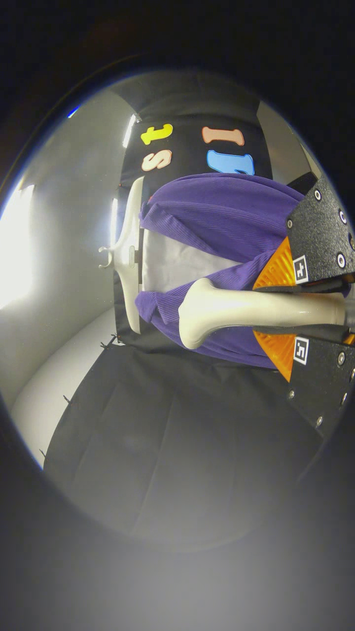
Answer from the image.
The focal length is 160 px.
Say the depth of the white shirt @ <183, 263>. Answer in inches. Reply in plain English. Depth: 11.1 in.
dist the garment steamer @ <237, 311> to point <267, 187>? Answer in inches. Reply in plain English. About 9.8 in apart.
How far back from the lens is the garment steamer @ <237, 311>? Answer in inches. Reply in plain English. Estimated at 5.1 in.
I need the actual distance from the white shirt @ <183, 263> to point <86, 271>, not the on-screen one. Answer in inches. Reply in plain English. Just about 99.6 in.
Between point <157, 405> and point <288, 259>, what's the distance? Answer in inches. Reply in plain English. I'd say 31.6 in.
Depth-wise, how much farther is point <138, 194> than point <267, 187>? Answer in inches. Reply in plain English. Point <138, 194> is 3.6 in farther back.
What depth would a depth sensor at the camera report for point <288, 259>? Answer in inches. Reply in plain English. The camera is 3.0 in from point <288, 259>.
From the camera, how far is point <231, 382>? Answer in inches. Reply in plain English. The camera is 28.4 in from point <231, 382>.
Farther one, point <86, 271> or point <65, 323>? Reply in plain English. point <86, 271>
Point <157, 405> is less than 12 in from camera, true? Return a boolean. False
